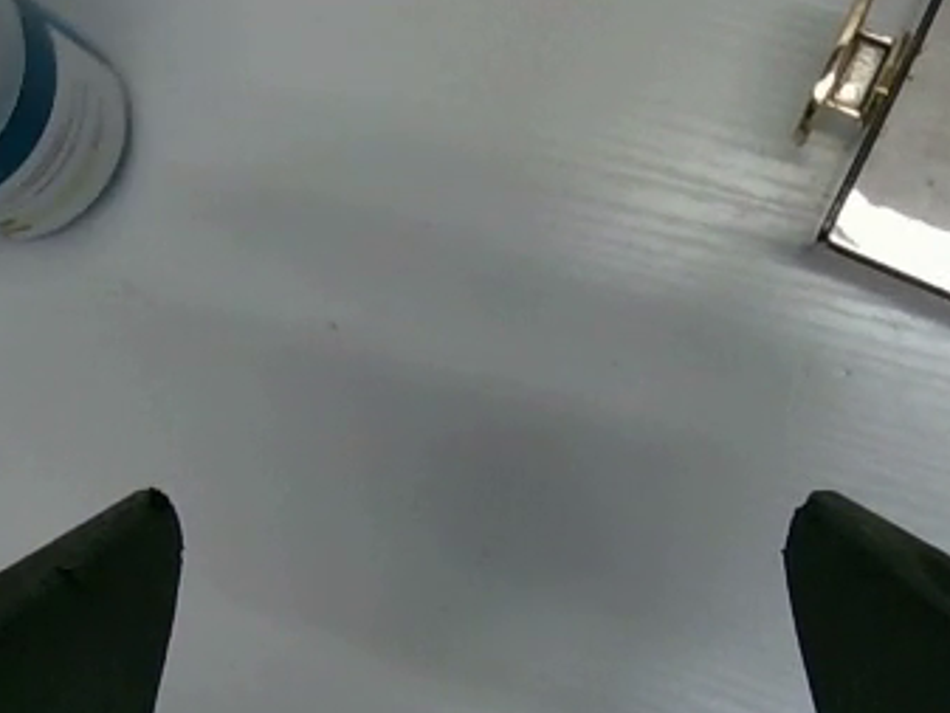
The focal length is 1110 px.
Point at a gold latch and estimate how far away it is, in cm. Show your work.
Position in the image: (855, 83)
Opposite edges: (831, 57), (892, 85)
Size in pixels = √((892 - 831)² + (85 - 57)²) = 67 px
True size ≈ 1.5 cm
Depth = focal length × true size / size in pixels = 1110 × 1.5 / 67 = 24.9 cm
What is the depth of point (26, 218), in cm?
30.6
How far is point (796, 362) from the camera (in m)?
0.287
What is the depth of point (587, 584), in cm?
30.2
